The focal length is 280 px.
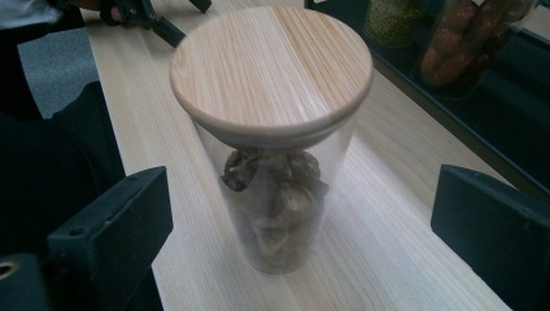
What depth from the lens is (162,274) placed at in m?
0.214

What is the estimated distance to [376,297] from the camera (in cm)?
20.2

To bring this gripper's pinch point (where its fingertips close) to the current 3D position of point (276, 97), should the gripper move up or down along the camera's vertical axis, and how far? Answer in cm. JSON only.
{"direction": "up", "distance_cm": 2.5}

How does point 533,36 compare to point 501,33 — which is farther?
point 533,36

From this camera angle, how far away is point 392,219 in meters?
0.238

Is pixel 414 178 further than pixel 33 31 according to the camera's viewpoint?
No

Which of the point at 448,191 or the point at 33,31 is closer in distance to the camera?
the point at 448,191

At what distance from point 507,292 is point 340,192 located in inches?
7.45

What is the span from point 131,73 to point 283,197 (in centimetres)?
33.2

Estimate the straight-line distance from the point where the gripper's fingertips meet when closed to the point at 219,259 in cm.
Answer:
14.2

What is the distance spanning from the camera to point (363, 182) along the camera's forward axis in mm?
261

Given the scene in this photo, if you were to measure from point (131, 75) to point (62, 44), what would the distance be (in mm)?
1454

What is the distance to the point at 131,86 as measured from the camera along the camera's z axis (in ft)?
1.134

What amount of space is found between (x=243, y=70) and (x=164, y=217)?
2.14 inches

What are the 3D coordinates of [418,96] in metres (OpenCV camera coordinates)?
(0.166, -0.068, 0.324)

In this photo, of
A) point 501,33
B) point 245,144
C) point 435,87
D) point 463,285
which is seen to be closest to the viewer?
point 245,144

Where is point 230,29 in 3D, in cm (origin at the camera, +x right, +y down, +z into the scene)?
(-1.8, -5.1, 11.4)

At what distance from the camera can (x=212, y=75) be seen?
0.096 metres

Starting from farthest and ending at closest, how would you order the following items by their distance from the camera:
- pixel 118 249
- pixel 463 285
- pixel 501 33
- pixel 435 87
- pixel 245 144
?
pixel 435 87 > pixel 501 33 > pixel 463 285 > pixel 245 144 > pixel 118 249

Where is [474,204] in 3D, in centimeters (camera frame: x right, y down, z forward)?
(5.1, 1.2, 7.1)

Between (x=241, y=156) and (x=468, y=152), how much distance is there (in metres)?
0.281

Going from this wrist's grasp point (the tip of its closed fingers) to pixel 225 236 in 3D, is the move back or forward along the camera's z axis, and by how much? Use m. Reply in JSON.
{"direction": "forward", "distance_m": 0.120}

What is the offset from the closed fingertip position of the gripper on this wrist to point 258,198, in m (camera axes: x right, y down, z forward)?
(-0.015, 0.011, 0.004)

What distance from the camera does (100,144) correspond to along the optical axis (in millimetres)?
328

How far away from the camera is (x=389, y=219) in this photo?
0.238 metres

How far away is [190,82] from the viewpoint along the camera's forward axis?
9.5 centimetres

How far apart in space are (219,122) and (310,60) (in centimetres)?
4.1
